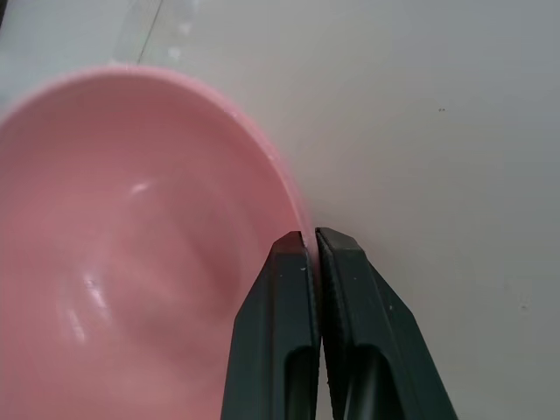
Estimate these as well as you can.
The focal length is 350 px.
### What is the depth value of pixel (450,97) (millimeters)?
128mm.

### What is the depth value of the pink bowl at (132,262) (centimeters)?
14.7cm.

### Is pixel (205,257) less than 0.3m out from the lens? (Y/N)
Y.

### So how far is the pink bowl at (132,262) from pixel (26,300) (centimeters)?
4.5cm.

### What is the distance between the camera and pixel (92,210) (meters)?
0.144m.

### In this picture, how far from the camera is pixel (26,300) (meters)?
0.141m.

